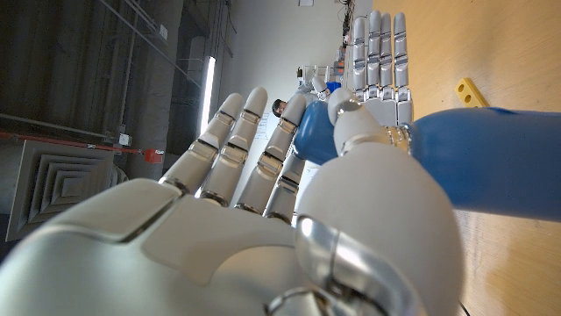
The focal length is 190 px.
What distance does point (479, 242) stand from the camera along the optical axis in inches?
12.27

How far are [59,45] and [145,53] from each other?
0.78 metres

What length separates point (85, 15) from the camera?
2.27 metres

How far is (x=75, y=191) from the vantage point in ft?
4.32

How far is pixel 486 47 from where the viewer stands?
1.092ft

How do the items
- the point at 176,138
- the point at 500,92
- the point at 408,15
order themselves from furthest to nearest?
the point at 176,138 → the point at 408,15 → the point at 500,92

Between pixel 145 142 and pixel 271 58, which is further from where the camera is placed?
pixel 271 58

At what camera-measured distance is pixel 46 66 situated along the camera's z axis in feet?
6.65

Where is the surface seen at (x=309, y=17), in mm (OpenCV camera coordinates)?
(658, -2651, 3854)

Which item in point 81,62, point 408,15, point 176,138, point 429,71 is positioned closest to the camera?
point 429,71

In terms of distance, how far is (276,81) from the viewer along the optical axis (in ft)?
13.10

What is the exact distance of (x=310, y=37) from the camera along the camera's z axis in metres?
3.87

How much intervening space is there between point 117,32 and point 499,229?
3.53m

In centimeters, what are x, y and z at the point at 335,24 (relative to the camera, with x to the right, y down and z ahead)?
(114.9, -250.9, 380.9)

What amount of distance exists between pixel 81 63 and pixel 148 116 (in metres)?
0.85

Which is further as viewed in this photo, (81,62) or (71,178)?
(81,62)

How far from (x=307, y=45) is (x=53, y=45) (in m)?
3.64

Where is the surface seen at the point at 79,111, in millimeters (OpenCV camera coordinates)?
(-2409, -582, 2369)

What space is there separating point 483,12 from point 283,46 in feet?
13.40

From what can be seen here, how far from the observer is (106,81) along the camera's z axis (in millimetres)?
2465

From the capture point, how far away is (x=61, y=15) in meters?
2.08

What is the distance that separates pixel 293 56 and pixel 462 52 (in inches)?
156.20

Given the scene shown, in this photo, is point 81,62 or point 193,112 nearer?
point 81,62
